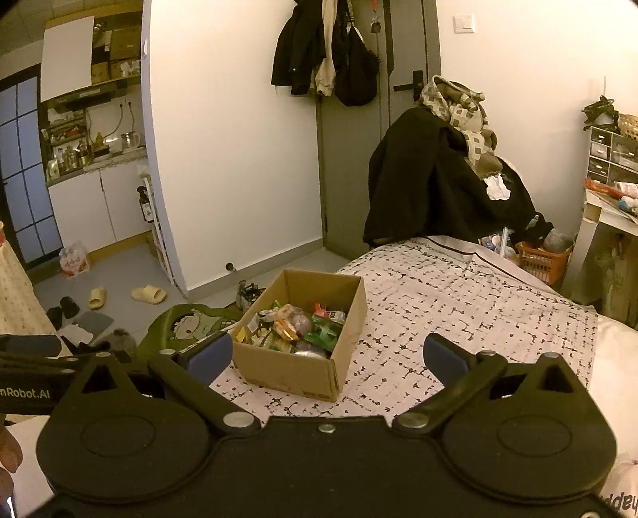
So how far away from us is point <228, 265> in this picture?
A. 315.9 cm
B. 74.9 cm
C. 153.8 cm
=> C
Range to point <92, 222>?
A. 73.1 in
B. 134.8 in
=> A
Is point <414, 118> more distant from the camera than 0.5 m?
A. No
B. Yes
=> B
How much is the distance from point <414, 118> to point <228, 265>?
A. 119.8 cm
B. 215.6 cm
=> A
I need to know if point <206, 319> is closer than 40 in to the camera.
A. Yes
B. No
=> B
